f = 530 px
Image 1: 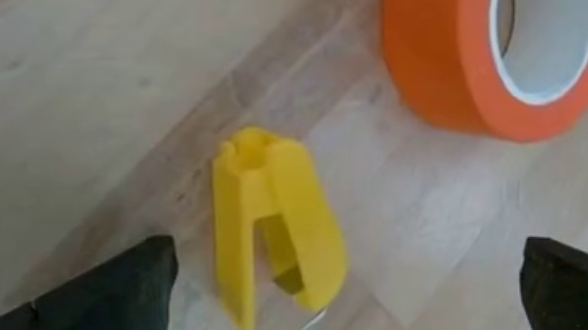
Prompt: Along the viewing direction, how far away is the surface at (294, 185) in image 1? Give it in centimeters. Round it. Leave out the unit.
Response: 10

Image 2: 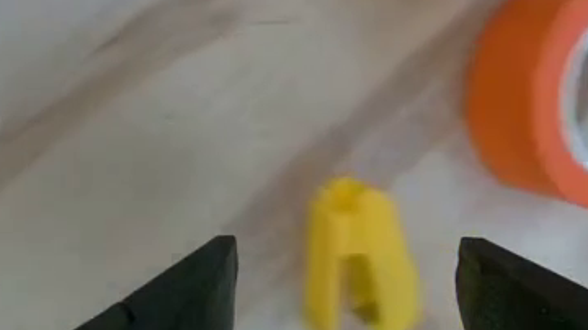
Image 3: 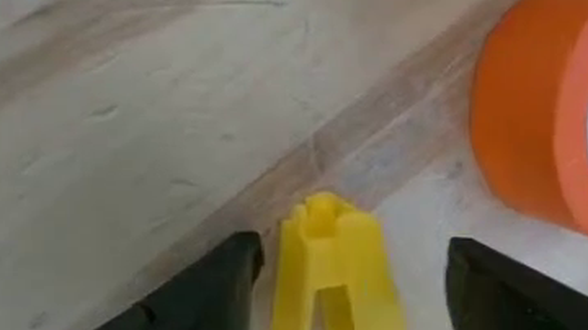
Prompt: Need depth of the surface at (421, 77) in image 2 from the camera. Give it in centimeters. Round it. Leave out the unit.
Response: 14

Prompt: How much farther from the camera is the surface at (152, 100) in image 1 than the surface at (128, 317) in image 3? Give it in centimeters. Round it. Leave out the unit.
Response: 3

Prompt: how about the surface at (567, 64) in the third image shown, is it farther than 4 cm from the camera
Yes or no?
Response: Yes.

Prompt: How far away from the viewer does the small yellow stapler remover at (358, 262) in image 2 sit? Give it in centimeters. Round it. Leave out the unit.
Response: 12

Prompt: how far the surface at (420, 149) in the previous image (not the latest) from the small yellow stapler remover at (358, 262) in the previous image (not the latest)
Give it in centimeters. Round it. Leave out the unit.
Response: 4

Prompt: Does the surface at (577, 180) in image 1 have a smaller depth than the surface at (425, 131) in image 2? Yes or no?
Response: No.

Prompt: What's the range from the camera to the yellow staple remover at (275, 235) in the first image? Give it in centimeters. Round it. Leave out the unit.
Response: 11

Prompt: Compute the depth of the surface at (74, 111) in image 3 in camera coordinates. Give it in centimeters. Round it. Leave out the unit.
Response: 9

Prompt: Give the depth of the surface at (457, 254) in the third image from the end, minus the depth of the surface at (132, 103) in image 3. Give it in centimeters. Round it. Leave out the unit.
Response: 6

